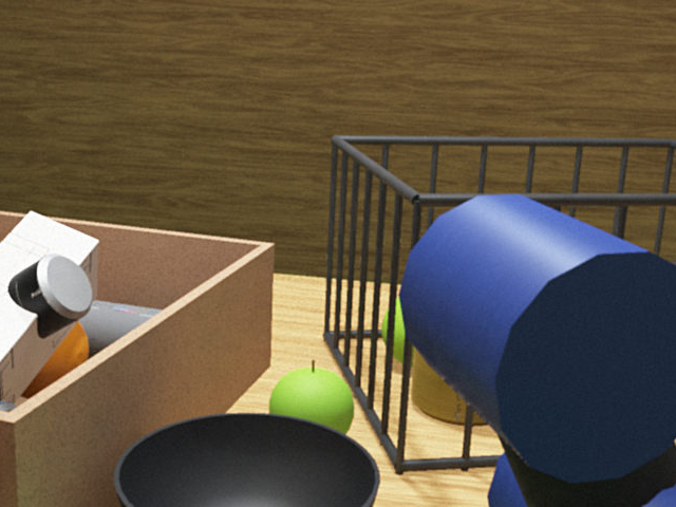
At what distance from the camera does point [657, 316] appear in inches? Just the number.
=> 10.9
Could you estimate how far point [626, 310] is from the camera in inches? Just the number.
=> 10.7
What's the camera's distance to point [71, 293] in inches? Just the number.
=> 26.5
How much distance separates the camera from point [154, 451] in inches? Just the number.
=> 23.5
how far behind point [131, 367], depth-wise, is point [316, 322] in inches? Just the number.
=> 16.0
camera to point [660, 394] distance pls
Answer in inches. Just the number.
=> 11.2
